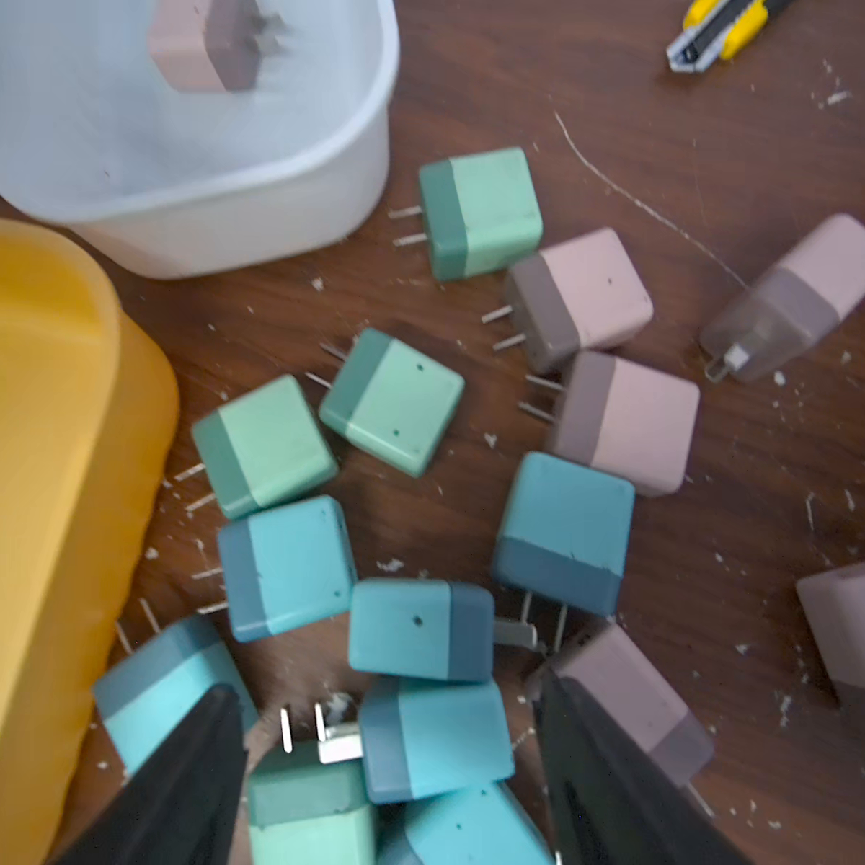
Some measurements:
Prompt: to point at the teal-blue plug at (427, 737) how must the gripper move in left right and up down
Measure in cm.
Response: right 1.7 cm and down 6.5 cm

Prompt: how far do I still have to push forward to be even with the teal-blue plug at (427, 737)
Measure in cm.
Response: roughly 3.8 cm

